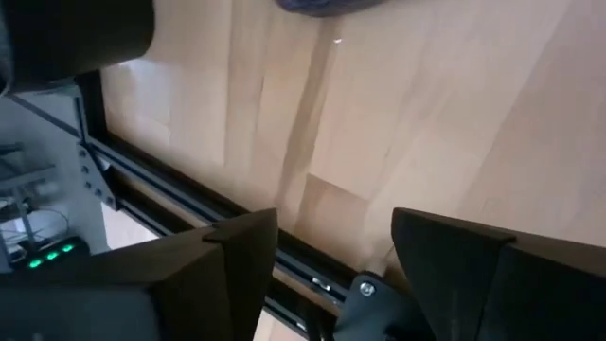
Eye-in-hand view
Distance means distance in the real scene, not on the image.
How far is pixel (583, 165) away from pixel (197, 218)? 26.2 centimetres
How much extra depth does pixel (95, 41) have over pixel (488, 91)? 5.5 centimetres
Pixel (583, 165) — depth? 13.4 centimetres
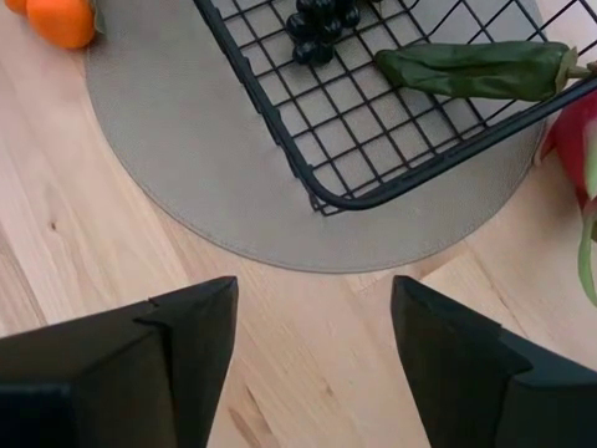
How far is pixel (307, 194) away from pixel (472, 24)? 21.3 centimetres
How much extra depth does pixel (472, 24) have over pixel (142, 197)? 6.9 centimetres
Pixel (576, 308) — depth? 30.6 centimetres
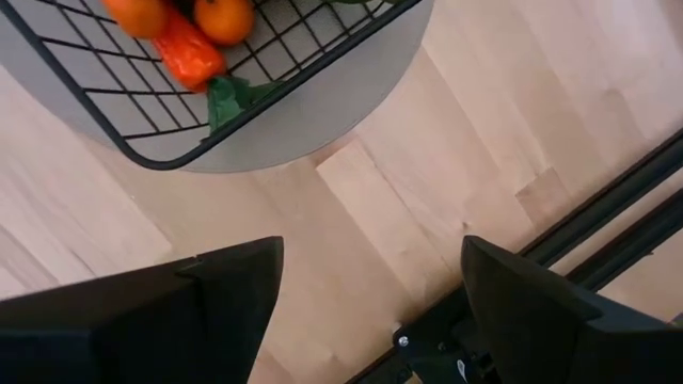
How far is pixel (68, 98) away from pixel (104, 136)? 3.8 centimetres
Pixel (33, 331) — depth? 3.7 centimetres
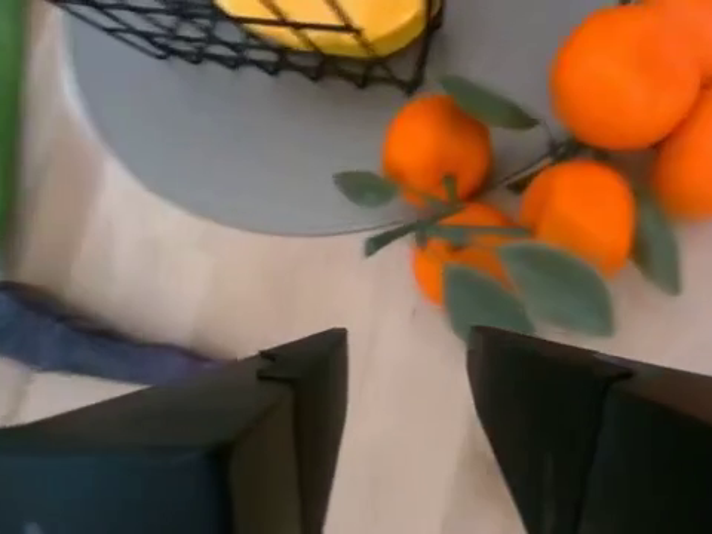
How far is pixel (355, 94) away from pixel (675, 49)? 14.4 centimetres
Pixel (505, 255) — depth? 17.6 centimetres
